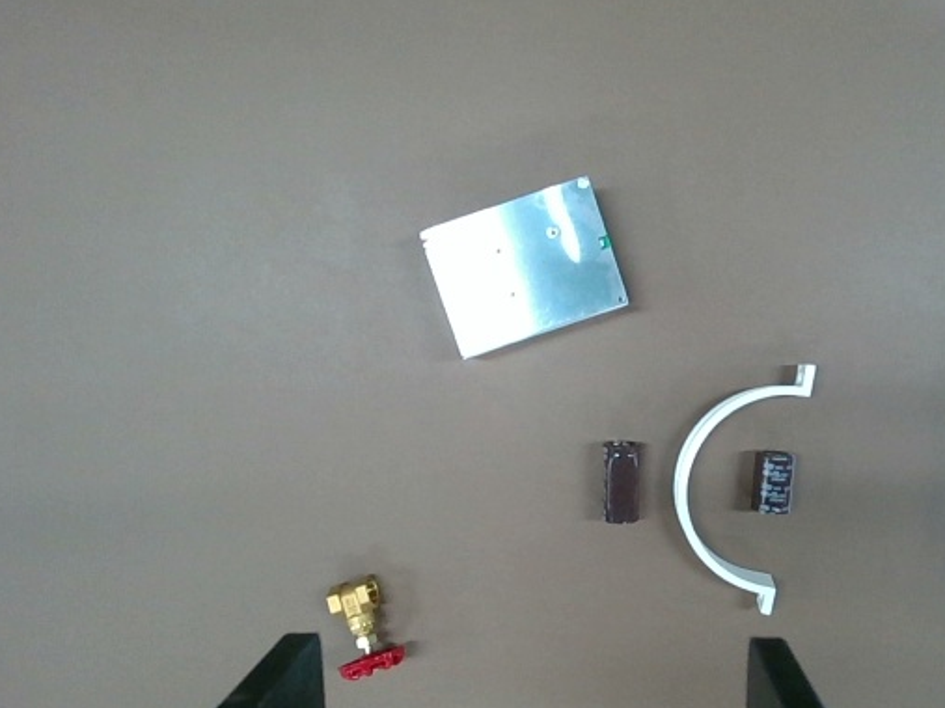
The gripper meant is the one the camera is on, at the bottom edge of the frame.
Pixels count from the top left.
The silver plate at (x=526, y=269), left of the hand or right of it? left
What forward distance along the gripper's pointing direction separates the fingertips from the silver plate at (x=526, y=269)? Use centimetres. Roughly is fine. 38cm
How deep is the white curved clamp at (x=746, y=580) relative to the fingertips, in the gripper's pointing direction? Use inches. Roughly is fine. 15in
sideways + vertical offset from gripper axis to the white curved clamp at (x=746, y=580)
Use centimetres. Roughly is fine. 14cm right, then 11cm down
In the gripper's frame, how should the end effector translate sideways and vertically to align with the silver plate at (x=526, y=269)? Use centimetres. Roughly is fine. 3cm left, then 13cm up
